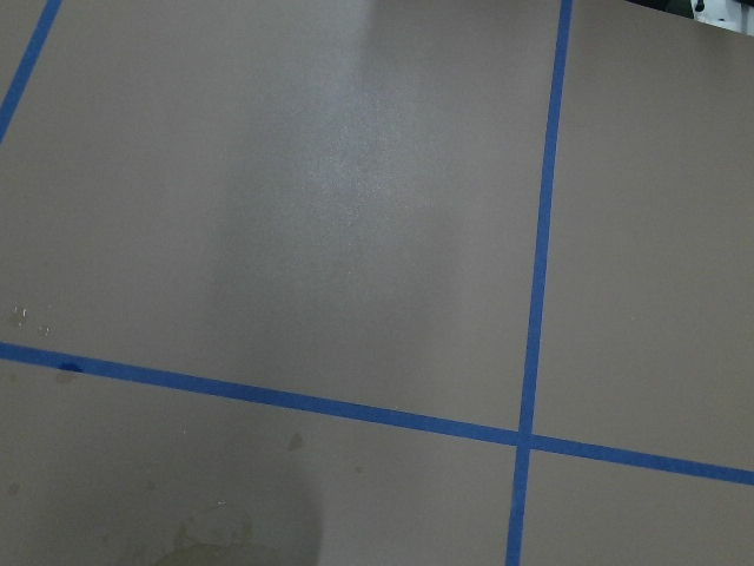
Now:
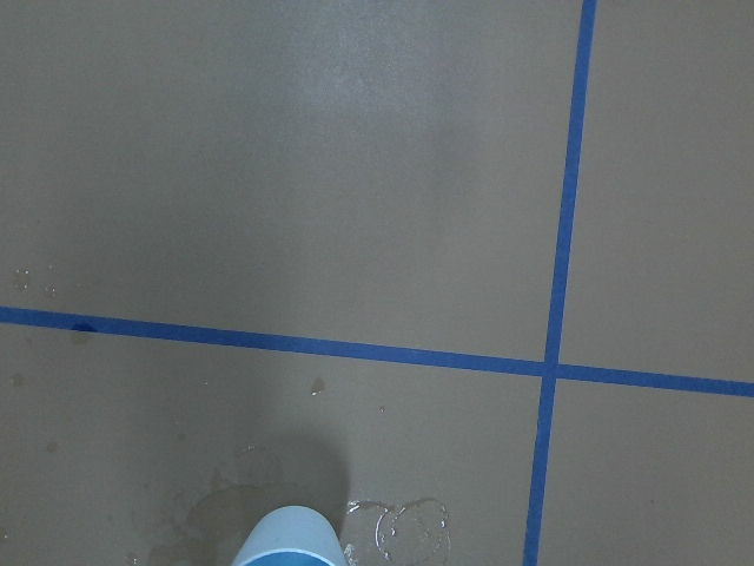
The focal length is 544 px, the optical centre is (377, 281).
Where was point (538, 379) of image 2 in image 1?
[513, 449]
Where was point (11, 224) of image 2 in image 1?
[19, 264]
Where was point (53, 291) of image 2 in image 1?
[47, 330]
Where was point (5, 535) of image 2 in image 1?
out of view
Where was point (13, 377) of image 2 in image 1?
out of view
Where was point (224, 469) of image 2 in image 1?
[191, 526]
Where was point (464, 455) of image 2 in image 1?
[440, 526]
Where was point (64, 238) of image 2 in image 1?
[67, 281]
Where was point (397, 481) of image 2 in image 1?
[370, 550]
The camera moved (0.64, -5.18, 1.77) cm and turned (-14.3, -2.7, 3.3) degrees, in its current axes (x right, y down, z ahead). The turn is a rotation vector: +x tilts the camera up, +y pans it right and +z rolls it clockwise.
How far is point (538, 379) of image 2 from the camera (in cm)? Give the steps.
In image 1: (513, 449)
Lens distortion: small
Corrected for the turn = (513, 449) rotated by (14.3, 2.7, -3.3) degrees = (540, 301)
Shift in y = 301 - 379 = -78 px
Pixels from centre = 301 - 281 = 20 px
Depth = (focal length * move down - pixels from centre * move ahead) / shift = (544 * (-5.18) - 20 * 1.77) / (-78) = (-2817.92 - 35.4) / (-78) = -2853.32 / (-78) = 36.6 cm
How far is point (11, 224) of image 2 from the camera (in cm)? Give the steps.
In image 1: (19, 264)
Lens distortion: small
Corrected for the turn = (19, 264) rotated by (14.3, 2.7, -3.3) degrees = (39, 147)
Shift in y = 147 - 224 = -77 px
Pixels from centre = 147 - 281 = -134 px
Depth = (focal length * move down - pixels from centre * move ahead) / shift = (544 * (-5.18) - (-134) * 1.77) / (-77) = (-2817.92 - (-237.18)) / (-77) = -2580.74 / (-77) = 33.5 cm
